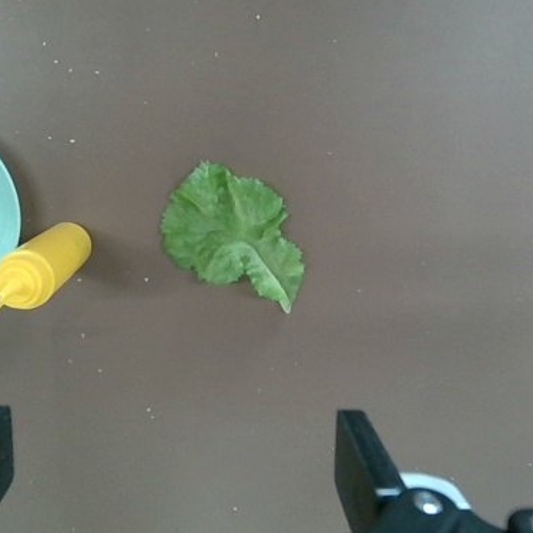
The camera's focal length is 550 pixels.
Operator: What do the fingertips have to move, sideways, up/down and forward/back, to reach the lettuce leaf?
1) 1 inch right, 1 inch up and 15 inches forward
2) 1 inch left, 1 inch up and 15 inches forward
Robot: 1
Operator: Please report the left/right offset of the bottle from the gripper.
1) 5 inches left
2) 5 inches right
Robot: 1
Operator: Robot, how far forward along the tool axis is the bottle from your fingertips?
1) 10 inches
2) 14 inches
Robot: 1
